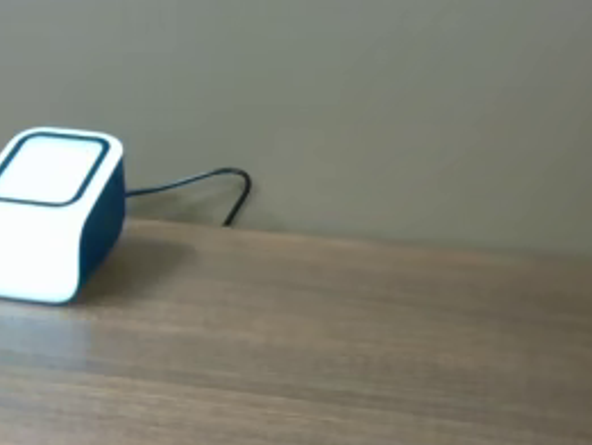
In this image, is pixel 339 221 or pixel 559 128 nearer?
pixel 559 128

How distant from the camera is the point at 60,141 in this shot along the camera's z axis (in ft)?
1.858

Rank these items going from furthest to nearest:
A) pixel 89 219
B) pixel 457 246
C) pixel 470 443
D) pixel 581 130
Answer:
pixel 457 246, pixel 581 130, pixel 89 219, pixel 470 443

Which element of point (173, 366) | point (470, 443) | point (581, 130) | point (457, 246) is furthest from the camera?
point (457, 246)

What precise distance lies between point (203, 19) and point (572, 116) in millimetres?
309

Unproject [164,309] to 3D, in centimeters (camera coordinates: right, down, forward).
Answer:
(-9.1, 6.2, 51.8)

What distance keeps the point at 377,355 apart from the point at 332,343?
32 millimetres

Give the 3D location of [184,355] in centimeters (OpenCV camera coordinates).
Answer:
(-7.0, 8.5, 46.8)

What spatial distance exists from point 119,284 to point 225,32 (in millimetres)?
218

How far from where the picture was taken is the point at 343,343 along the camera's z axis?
490 mm

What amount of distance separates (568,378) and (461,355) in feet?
0.227

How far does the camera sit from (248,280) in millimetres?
567

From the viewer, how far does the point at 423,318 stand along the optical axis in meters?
0.524

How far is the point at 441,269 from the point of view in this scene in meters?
0.601

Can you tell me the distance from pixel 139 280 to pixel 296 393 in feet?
0.589

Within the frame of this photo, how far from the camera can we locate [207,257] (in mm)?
598

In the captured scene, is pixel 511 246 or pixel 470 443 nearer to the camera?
pixel 470 443

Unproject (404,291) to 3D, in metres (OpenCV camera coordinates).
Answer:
(0.084, 0.054, 0.560)

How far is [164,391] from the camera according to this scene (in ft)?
1.415

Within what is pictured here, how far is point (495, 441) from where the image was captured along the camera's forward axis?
40.1 centimetres

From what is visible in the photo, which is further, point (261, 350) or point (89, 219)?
point (89, 219)

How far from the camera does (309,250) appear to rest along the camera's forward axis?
62.1cm

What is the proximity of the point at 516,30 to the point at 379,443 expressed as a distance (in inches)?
13.68
